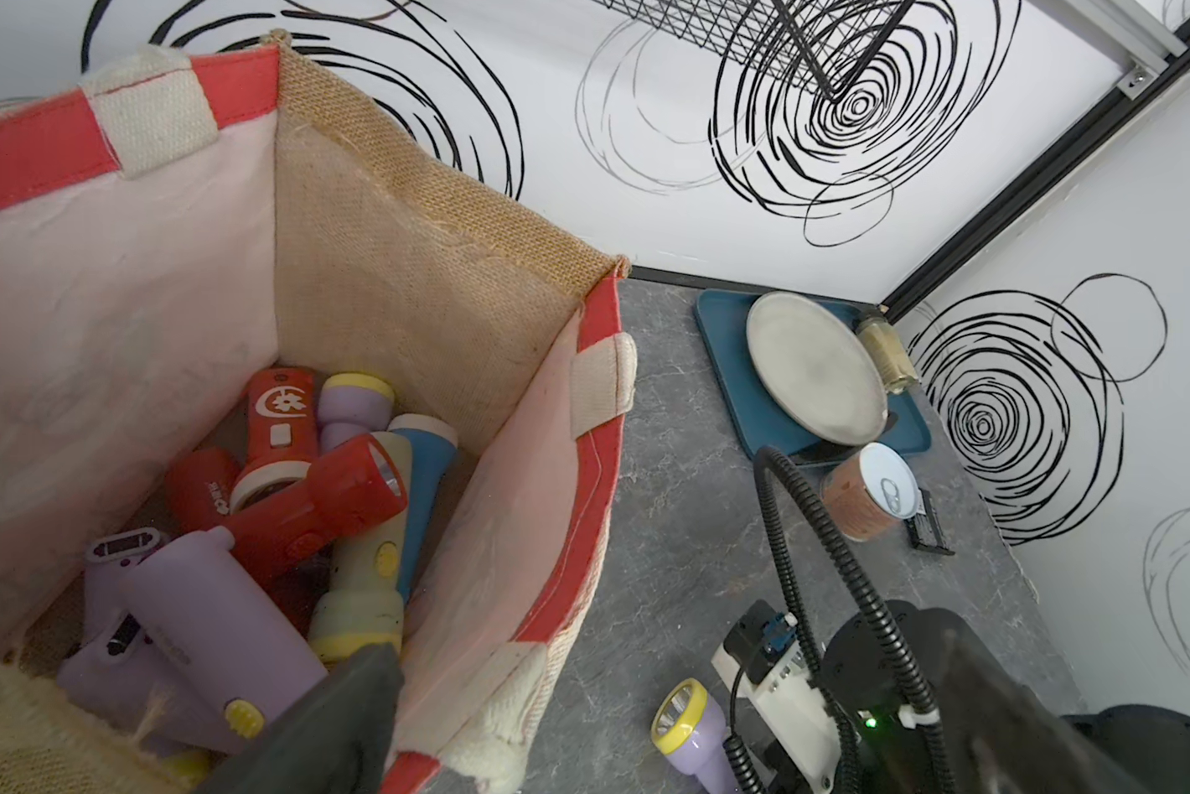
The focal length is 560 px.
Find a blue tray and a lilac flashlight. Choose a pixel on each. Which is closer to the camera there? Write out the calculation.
Blue tray: pixel (760, 417), depth ≈ 60.3 cm
Lilac flashlight: pixel (687, 725), depth ≈ 36.3 cm
Depths: 36.3 < 60.3
Answer: lilac flashlight
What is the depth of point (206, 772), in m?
0.246
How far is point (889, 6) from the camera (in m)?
0.511
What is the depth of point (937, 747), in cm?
23.6
